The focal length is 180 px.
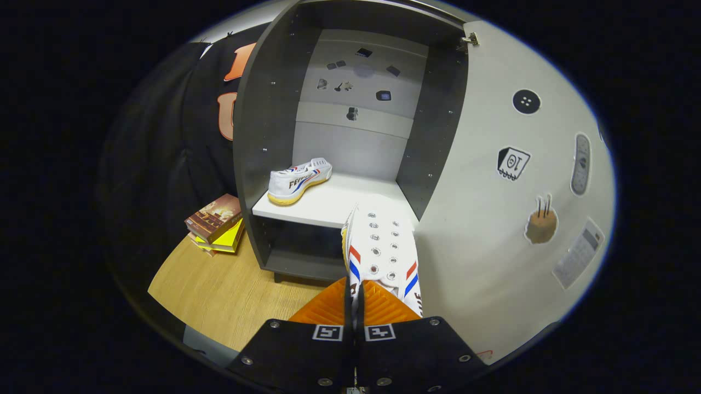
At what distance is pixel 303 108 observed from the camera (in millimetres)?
433

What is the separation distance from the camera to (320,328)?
0.065 meters

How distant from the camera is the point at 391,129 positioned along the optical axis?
1.563 ft

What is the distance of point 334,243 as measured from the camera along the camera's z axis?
49.9 centimetres

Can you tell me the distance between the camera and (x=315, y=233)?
0.516m

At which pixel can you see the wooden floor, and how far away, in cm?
(230,290), 36.8 cm

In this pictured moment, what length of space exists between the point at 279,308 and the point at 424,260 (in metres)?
0.400

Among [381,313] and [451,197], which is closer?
[381,313]

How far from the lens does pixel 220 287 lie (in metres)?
0.362

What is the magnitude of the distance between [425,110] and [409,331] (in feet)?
1.616

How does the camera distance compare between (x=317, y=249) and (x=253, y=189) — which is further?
(x=317, y=249)

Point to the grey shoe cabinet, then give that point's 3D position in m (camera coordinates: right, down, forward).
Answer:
(257, 137), at (-0.174, -0.137, 0.268)

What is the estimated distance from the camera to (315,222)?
31.7cm

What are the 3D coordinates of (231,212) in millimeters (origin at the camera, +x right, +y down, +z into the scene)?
(-432, 32, 523)

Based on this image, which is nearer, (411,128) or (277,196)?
(277,196)

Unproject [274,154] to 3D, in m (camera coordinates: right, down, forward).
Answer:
(-0.184, -0.131, 0.371)

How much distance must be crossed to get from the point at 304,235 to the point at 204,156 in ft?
2.550

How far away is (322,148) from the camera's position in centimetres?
51.2

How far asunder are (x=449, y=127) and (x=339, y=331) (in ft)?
1.198
